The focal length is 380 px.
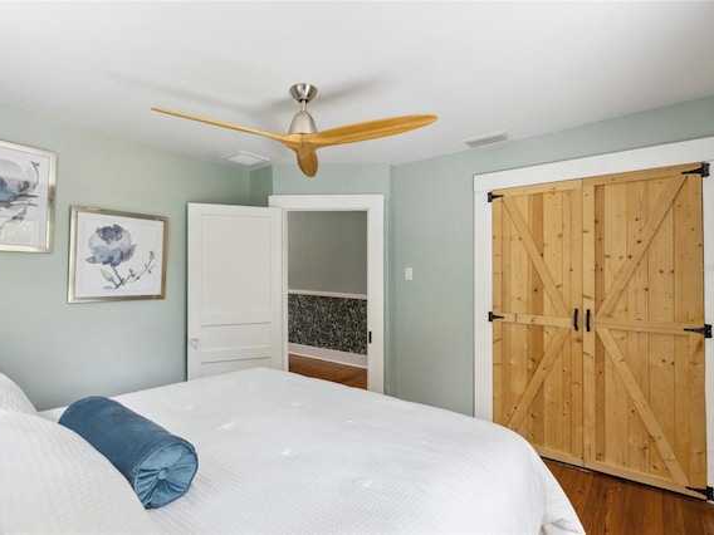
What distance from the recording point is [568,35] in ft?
5.57

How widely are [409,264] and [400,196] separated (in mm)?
644

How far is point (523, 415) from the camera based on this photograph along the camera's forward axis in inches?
117

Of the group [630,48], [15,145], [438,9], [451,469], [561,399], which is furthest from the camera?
[561,399]

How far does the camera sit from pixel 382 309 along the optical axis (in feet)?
11.6

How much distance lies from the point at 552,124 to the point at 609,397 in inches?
74.1

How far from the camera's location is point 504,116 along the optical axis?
101 inches

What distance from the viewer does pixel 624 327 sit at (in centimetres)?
258

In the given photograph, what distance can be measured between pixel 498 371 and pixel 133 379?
2858 mm

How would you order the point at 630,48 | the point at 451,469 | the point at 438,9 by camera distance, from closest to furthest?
the point at 451,469 → the point at 438,9 → the point at 630,48

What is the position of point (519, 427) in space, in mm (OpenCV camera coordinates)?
(1238, 1224, 2992)

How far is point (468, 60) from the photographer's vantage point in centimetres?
189

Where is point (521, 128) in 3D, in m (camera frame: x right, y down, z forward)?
(1.16, -0.98, 2.78)

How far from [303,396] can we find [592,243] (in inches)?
85.7

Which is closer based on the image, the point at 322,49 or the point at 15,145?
the point at 322,49

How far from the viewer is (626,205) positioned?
258 centimetres

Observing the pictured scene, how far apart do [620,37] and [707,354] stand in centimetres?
185

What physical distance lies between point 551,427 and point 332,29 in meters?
2.92

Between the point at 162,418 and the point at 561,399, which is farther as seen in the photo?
the point at 561,399

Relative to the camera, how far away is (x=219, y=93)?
2.17 metres

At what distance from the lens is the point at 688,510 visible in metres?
2.24

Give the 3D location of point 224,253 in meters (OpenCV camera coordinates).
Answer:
(-1.16, -0.13, 3.31)

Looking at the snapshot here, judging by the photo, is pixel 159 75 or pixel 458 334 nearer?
pixel 159 75
